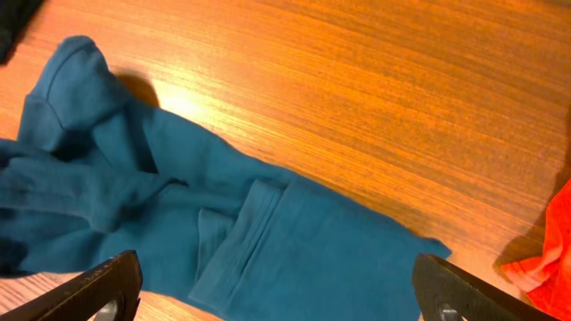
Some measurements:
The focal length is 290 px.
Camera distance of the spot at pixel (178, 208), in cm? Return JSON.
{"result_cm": 30.7}
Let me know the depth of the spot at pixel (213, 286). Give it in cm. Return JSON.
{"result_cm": 27.6}
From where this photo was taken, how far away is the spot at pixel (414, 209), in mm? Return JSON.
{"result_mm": 297}
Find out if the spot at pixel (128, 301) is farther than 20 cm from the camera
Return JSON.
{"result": false}
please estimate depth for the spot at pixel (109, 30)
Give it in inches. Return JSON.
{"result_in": 15.3}
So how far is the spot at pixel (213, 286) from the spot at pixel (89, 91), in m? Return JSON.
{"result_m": 0.222}
